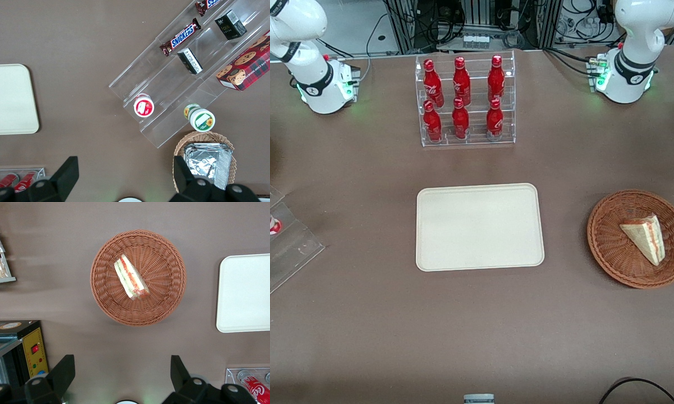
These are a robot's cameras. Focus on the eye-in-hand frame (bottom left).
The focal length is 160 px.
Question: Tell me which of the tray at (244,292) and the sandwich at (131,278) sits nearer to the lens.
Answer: The sandwich.

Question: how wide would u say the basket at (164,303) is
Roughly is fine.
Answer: 0.29 m.

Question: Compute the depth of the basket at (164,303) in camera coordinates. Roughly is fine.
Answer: 0.55 m.

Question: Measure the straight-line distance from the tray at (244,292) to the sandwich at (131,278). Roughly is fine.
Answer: 0.40 m.

